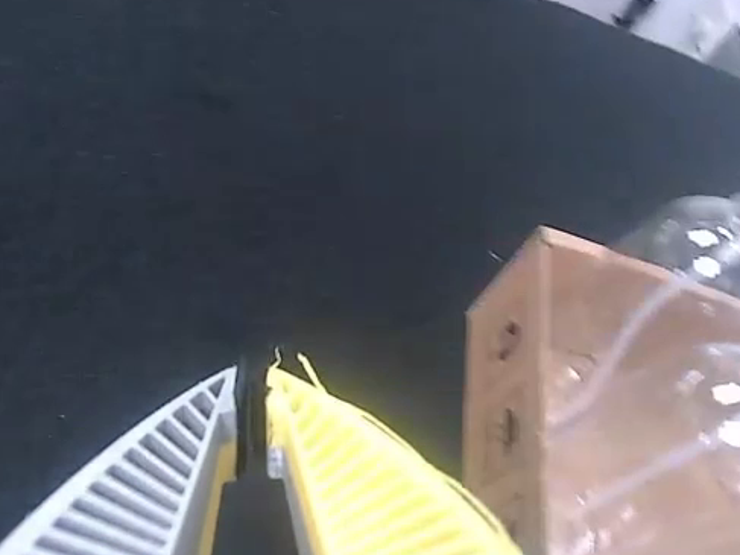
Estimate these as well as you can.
the spot at pixel (x=157, y=297) camera depth:
219 mm.
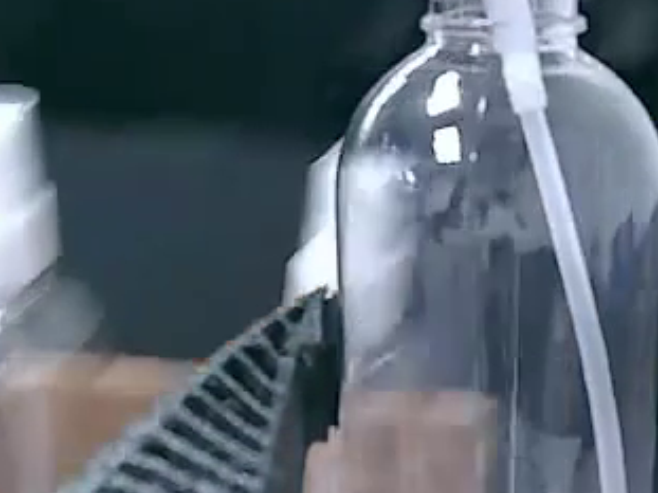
the spot at pixel (x=123, y=13) camera depth:
774 mm.
